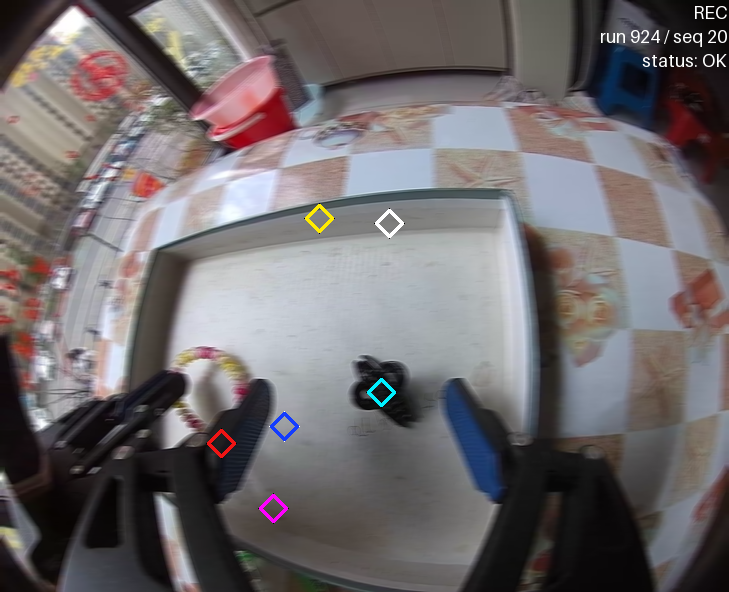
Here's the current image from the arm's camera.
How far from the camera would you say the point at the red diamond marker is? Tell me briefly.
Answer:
Maybe 0.070m.
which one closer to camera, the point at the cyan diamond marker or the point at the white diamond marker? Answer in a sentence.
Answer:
The point at the cyan diamond marker is closer to the camera.
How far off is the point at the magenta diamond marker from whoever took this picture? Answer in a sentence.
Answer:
It's about 0.145m away.
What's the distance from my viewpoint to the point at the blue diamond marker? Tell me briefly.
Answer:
0.158m.
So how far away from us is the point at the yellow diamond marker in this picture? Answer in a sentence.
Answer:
It's roughly 0.167m from the lens.
